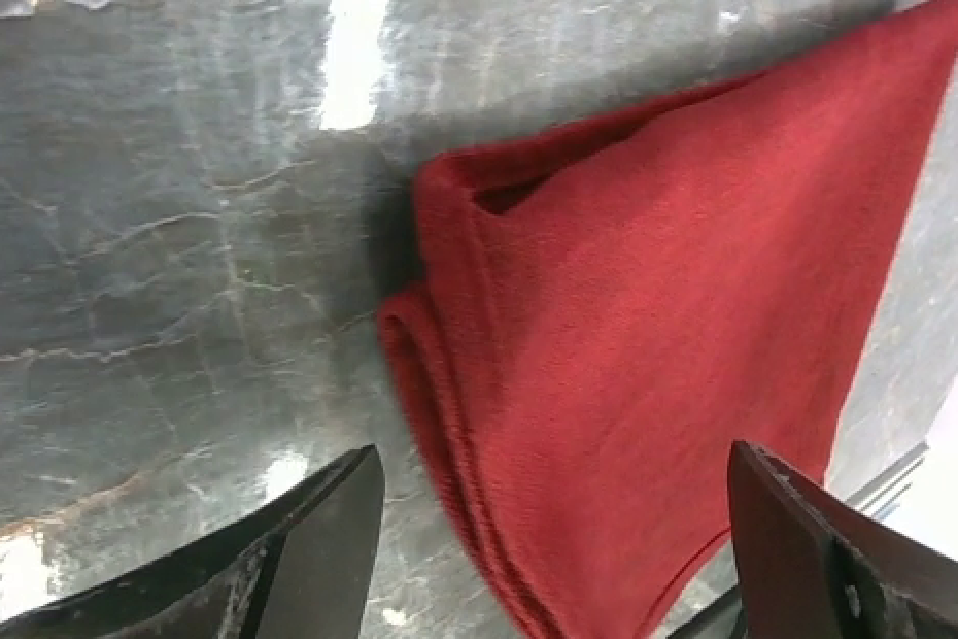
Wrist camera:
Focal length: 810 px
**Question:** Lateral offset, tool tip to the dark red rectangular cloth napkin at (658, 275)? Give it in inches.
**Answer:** 1.0 in to the right

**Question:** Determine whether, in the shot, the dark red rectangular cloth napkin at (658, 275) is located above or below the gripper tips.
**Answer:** above

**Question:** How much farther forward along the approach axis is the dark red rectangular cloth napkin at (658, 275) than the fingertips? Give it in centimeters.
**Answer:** ~6.1 cm

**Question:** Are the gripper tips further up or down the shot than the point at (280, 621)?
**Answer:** up

